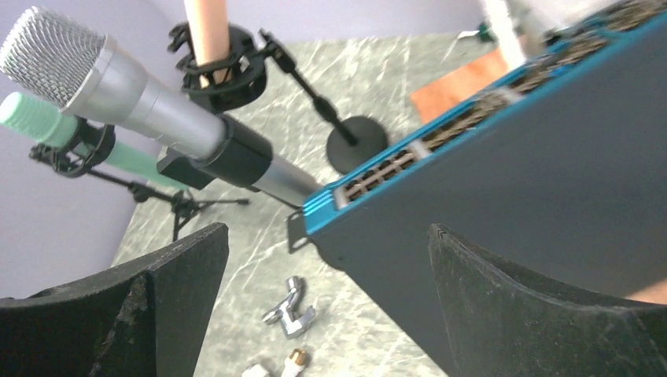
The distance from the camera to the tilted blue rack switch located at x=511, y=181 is 23.9 cm.
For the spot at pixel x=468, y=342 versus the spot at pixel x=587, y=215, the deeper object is the spot at pixel x=587, y=215.
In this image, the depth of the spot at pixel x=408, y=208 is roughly 23.5 cm.
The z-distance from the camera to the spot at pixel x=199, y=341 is 11.9 cm.
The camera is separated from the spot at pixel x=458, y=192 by 23.6 cm.
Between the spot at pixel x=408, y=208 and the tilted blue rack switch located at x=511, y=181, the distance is 7.6 cm.
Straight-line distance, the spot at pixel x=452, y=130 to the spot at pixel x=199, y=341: 19.1 cm.
